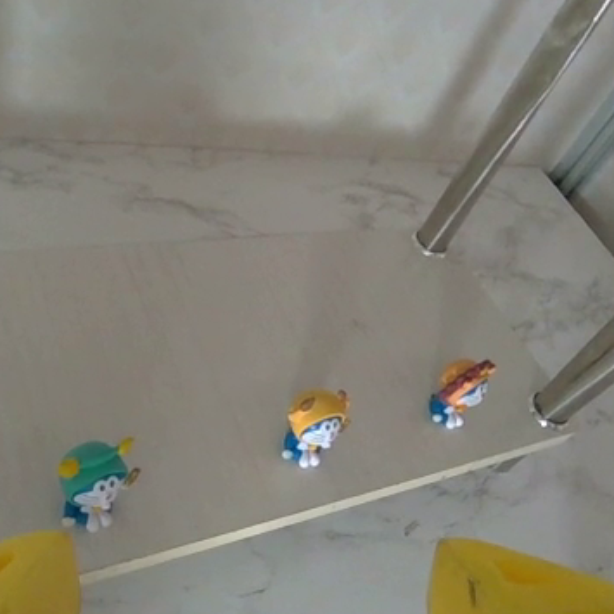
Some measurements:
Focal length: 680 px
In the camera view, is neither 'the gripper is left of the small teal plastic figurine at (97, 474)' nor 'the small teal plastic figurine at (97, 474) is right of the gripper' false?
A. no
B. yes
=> A
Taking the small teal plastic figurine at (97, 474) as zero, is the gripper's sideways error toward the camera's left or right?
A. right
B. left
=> A
